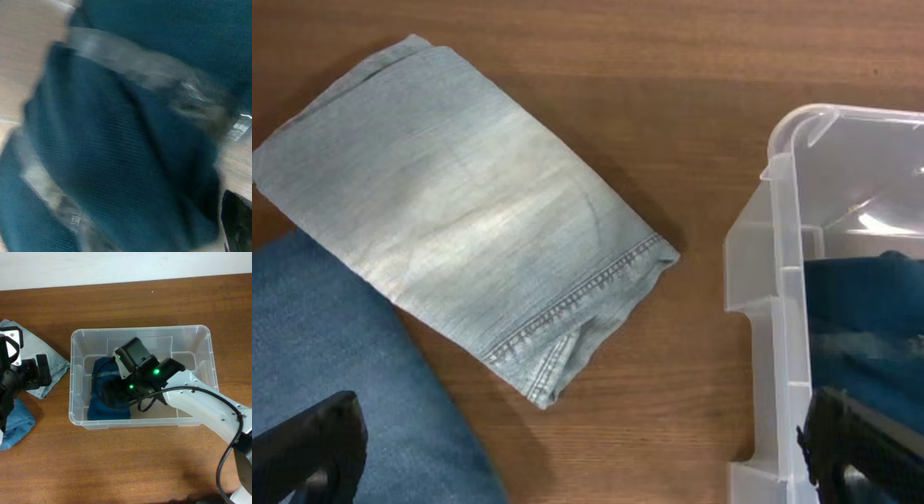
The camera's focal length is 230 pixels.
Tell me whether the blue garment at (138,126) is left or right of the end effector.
right
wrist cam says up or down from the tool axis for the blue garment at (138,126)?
up
